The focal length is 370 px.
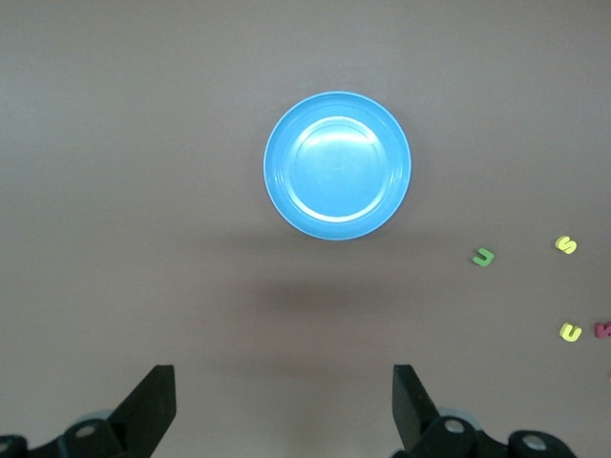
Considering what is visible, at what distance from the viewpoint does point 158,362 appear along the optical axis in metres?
0.60

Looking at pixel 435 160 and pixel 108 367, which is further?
pixel 108 367

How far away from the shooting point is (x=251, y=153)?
0.52m

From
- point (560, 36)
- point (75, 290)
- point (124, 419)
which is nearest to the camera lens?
point (124, 419)

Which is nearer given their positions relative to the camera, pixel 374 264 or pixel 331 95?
pixel 331 95

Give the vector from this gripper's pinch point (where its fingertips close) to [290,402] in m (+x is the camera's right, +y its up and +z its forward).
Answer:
(-0.018, -0.211, 0.431)

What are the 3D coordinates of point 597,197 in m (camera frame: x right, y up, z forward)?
(0.398, 0.050, 0.505)

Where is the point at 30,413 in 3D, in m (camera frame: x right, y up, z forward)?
(-0.478, -0.310, 0.630)

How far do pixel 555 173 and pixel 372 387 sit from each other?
41.0cm

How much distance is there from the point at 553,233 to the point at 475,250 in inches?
4.28

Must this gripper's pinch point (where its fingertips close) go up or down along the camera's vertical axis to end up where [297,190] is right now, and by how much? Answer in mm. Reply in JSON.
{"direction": "up", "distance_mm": 122}

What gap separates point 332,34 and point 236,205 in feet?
0.87

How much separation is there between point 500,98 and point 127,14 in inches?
20.25

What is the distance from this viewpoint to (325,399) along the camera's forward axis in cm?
59.0

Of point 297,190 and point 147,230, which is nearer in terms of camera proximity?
point 297,190

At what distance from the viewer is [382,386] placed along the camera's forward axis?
1.901ft

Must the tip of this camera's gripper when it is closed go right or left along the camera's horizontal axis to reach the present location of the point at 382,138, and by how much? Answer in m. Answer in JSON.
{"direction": "right", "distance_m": 0.109}

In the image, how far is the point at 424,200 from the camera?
1.708 feet

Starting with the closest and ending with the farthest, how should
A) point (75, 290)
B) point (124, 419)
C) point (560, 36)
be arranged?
point (124, 419) < point (560, 36) < point (75, 290)

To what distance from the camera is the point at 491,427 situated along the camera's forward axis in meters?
0.58

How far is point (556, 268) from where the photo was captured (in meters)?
0.53

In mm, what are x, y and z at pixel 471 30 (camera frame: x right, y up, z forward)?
(210, 263, 474)

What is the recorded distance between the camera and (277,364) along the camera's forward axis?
0.58 meters

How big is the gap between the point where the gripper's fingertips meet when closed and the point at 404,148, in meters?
0.39

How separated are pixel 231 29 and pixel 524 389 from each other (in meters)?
0.68

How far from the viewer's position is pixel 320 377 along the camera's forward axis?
0.58 m

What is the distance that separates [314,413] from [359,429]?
0.08 metres
